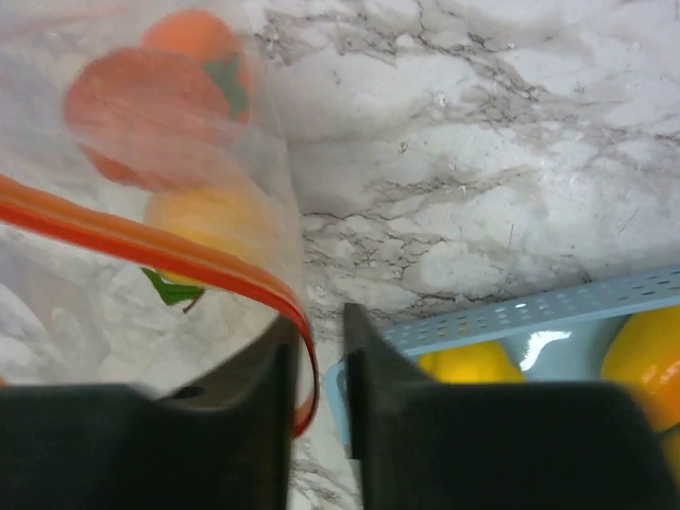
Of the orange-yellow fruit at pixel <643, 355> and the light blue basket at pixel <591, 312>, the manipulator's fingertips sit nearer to the light blue basket.
